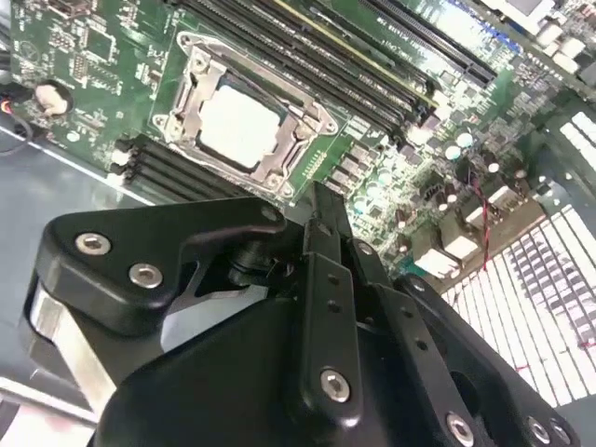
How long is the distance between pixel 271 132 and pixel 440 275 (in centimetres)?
14.3

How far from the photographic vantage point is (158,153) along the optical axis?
0.829 ft

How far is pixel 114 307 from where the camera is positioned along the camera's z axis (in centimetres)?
6.6

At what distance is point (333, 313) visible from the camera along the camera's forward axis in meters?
0.080

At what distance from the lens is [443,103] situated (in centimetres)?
18.4

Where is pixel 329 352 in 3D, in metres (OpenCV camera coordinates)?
(0.006, 0.024, 0.068)

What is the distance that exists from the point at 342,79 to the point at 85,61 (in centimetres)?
15.6

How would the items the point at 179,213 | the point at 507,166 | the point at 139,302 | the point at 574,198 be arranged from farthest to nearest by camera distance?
the point at 507,166, the point at 574,198, the point at 179,213, the point at 139,302

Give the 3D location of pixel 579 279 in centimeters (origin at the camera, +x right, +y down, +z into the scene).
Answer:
(12.6, 2.6, 16.2)

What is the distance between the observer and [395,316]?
0.088m

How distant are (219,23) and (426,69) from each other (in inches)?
4.40

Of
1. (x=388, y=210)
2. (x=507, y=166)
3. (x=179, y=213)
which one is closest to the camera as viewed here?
(x=179, y=213)

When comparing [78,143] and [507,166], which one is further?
[78,143]

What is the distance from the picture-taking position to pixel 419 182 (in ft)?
0.775

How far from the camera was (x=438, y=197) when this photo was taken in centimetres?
23.4

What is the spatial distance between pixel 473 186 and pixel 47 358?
0.210 metres

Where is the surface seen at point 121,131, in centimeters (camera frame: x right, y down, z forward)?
(-11.9, -6.1, 24.9)

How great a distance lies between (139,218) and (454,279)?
8.26 inches

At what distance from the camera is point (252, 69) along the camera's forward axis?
0.206m

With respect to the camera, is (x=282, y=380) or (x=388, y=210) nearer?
(x=282, y=380)

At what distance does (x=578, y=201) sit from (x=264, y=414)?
0.193 meters

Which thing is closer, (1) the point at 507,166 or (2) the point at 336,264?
(2) the point at 336,264

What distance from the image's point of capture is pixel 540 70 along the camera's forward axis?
7.28 inches
